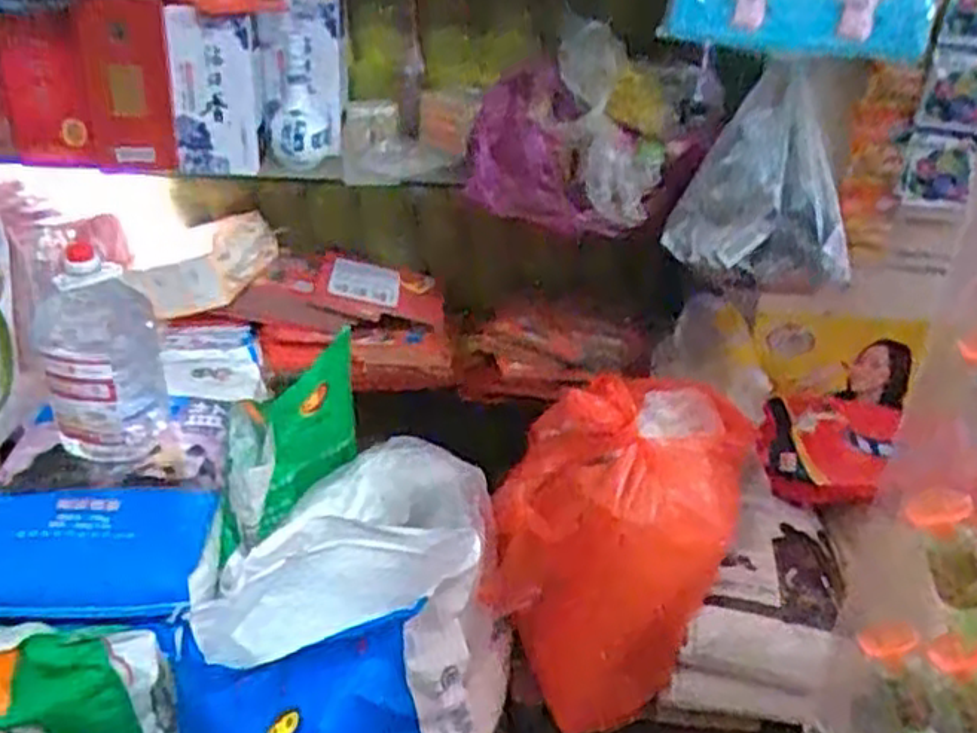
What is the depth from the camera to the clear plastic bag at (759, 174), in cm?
142.0
